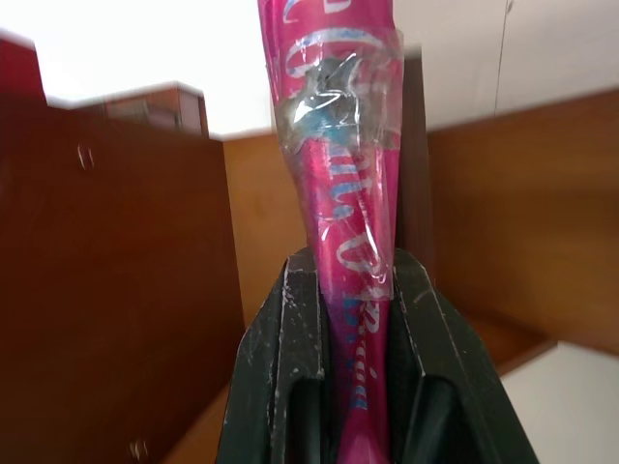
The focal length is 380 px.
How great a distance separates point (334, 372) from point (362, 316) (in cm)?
1.1

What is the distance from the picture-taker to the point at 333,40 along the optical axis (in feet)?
0.22

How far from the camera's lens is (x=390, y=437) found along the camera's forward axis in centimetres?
6.6

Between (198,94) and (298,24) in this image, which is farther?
(198,94)

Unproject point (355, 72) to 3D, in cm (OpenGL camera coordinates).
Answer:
(0.8, 2.9, -6.8)

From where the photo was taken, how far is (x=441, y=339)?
6.1cm

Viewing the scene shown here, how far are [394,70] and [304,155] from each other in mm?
24

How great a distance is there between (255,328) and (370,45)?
2.14 inches

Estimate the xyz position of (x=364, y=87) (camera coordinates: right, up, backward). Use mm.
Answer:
(10, 26, -68)

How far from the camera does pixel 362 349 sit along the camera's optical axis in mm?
66

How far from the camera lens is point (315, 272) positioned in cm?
7.4

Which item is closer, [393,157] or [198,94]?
[393,157]

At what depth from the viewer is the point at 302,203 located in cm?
7.2

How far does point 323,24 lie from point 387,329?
56 mm

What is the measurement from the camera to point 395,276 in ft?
0.24

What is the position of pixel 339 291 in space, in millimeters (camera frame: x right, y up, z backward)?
(5, -10, -66)

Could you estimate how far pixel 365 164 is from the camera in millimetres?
67

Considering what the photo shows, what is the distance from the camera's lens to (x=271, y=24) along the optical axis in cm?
7.4

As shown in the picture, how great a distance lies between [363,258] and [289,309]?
15 millimetres
